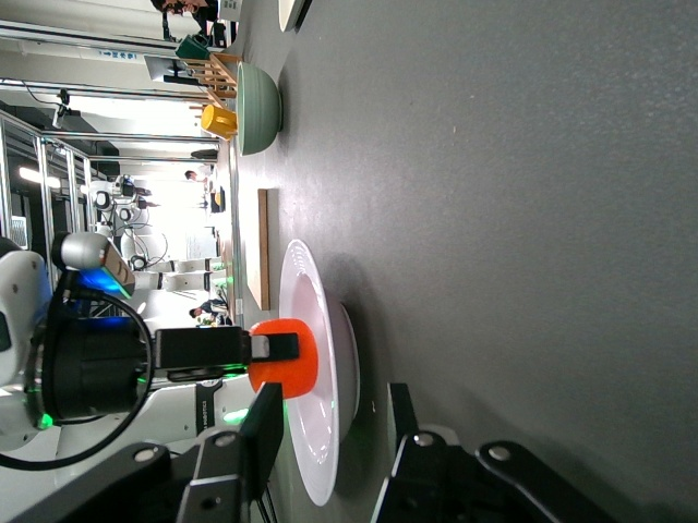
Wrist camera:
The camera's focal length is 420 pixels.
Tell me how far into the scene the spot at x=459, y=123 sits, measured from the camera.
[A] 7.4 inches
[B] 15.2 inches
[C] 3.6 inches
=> A
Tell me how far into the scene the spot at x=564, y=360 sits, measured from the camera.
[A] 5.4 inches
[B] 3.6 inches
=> A
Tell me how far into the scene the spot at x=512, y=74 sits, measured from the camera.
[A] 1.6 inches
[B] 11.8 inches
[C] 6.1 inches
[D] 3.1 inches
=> C
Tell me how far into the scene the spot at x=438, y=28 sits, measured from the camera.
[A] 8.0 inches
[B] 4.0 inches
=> A
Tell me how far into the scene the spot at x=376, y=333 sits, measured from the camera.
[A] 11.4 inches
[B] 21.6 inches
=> A
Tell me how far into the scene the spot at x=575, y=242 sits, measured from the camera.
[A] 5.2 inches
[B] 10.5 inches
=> A
